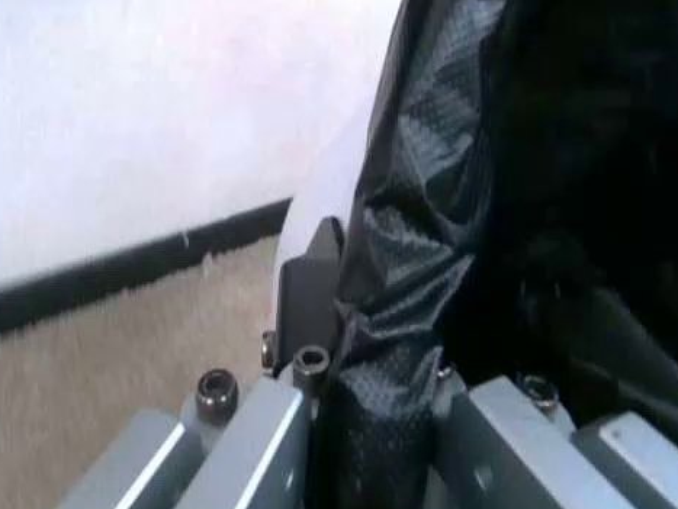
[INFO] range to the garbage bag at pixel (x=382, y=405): 8.4 cm
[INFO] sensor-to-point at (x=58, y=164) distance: 44.1 cm
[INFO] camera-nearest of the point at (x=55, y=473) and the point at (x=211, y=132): the point at (x=55, y=473)
